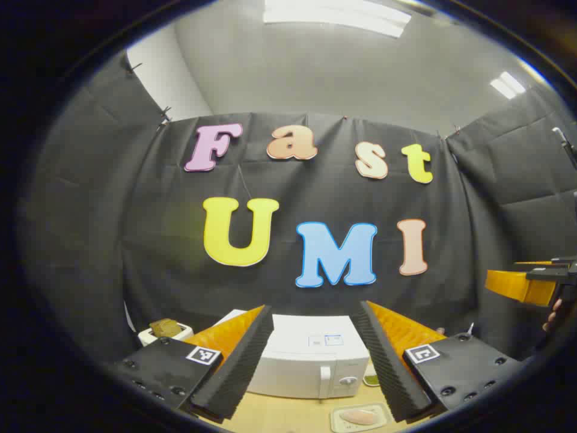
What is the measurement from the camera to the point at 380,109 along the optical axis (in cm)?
199.3

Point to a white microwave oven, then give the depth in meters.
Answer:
[305, 364], 0.321 meters

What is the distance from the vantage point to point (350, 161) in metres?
0.92

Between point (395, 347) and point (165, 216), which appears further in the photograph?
point (165, 216)

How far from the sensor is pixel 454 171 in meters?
0.83

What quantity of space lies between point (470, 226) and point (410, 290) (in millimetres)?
534

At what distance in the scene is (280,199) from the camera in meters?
0.86

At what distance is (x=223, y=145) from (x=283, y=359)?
1072 mm

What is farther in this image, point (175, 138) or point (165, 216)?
point (175, 138)

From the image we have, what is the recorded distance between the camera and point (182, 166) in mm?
893

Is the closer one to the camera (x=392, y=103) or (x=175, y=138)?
(x=175, y=138)

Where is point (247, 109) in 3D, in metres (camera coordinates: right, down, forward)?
(-0.675, -1.821, 2.461)

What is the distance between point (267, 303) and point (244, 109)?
2.91 m

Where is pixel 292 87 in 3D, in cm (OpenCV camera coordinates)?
(-2.7, -196.4, 204.1)

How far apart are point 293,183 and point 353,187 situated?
291 mm

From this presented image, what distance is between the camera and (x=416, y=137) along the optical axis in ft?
3.24

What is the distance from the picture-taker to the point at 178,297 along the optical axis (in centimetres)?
70.6

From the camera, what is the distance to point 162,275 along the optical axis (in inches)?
28.54
